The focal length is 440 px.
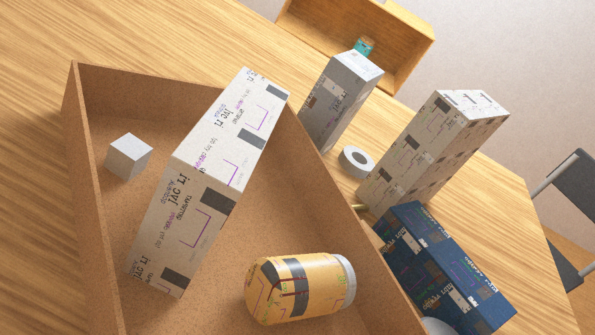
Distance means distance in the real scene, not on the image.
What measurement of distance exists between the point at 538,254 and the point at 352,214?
1.781 feet

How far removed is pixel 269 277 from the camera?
42.8 centimetres

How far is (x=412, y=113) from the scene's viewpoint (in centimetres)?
111.8

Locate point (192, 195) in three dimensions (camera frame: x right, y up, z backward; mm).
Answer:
(-85, -23, -359)

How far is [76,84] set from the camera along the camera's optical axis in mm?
476

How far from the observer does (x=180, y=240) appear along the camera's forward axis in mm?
389

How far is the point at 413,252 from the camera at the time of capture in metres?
0.593

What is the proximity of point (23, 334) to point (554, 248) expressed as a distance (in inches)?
85.34

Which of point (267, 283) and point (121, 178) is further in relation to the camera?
point (121, 178)

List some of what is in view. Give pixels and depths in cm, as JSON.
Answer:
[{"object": "block", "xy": [127, 157], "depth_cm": 49.1}, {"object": "box", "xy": [338, 98], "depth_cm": 65.9}]

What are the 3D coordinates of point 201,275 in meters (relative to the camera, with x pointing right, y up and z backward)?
(-0.100, -0.113, -0.465)

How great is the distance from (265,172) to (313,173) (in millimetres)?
75

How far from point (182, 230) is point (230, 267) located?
124 millimetres

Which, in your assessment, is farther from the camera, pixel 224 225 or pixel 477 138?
pixel 477 138

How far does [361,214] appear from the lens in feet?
2.269

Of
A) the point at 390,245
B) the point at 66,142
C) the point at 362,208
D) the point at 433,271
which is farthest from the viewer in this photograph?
the point at 362,208

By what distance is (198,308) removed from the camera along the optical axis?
1.427 ft

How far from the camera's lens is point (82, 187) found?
0.424 metres
